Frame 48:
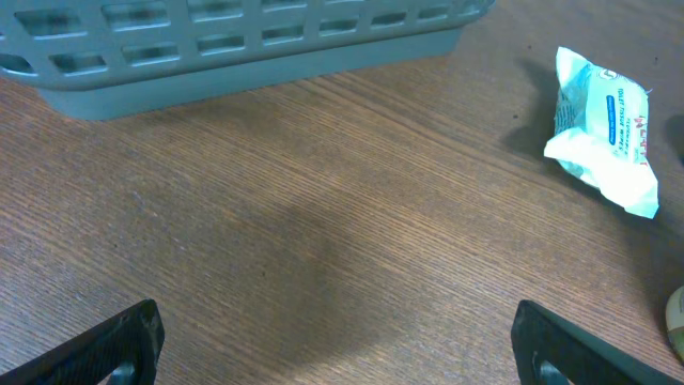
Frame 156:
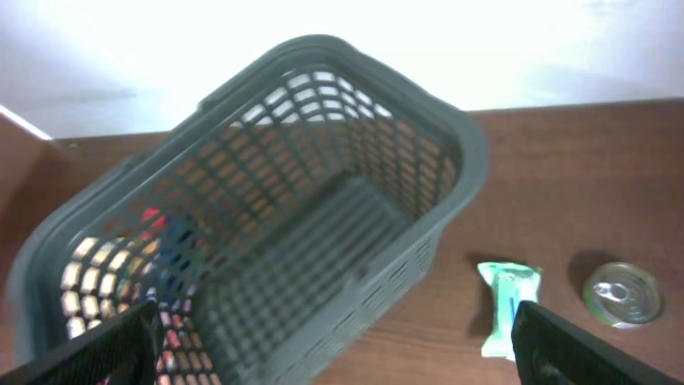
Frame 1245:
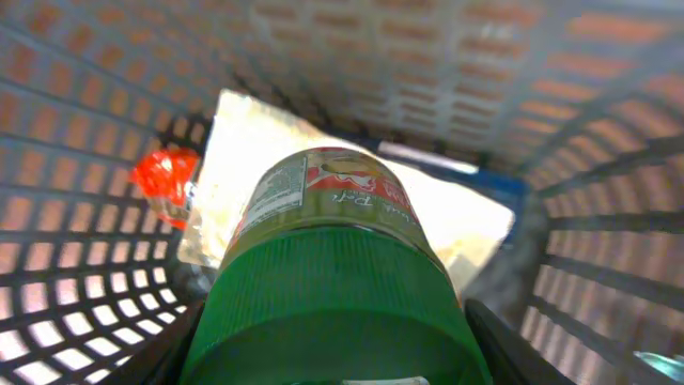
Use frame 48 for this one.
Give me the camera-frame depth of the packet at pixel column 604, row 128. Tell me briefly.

22.3 cm, roughly.

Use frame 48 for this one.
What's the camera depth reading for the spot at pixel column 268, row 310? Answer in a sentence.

The depth is 17.5 cm.

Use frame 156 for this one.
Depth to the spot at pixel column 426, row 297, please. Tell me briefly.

Somewhere near 50.4 cm.

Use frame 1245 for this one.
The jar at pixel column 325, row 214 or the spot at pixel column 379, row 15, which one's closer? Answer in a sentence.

The jar at pixel column 325, row 214 is in front.

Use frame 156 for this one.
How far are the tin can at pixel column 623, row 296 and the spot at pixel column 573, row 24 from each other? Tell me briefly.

Straight line: 36.5 cm.

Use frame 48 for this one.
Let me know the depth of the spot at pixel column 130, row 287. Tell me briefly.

Roughly 17.1 cm from the viewpoint.

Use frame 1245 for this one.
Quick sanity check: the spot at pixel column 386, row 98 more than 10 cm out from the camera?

Yes.

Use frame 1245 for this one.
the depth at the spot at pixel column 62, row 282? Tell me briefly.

29.0 cm or so.

